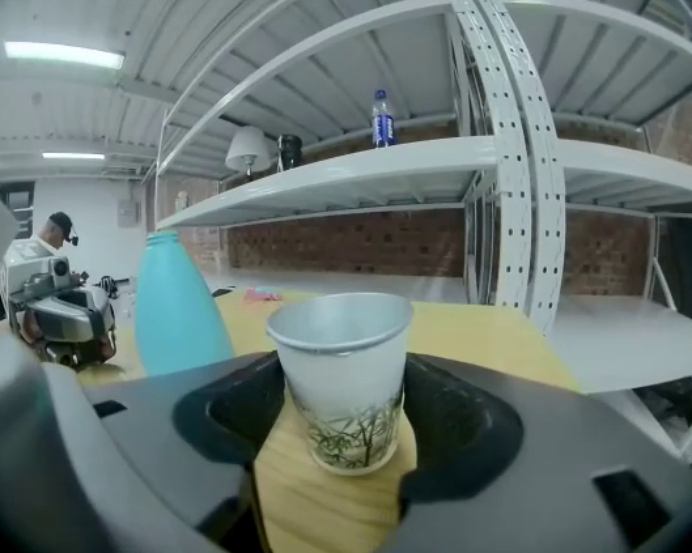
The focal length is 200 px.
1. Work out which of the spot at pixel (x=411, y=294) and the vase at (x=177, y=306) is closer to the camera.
vase at (x=177, y=306)
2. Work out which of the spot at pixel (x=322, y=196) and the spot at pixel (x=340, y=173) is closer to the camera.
spot at pixel (x=340, y=173)
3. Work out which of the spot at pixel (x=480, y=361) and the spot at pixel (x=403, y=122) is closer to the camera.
spot at pixel (x=480, y=361)
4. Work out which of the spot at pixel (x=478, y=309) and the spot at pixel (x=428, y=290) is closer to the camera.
spot at pixel (x=478, y=309)
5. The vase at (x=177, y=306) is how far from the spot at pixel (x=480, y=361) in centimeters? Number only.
27.9
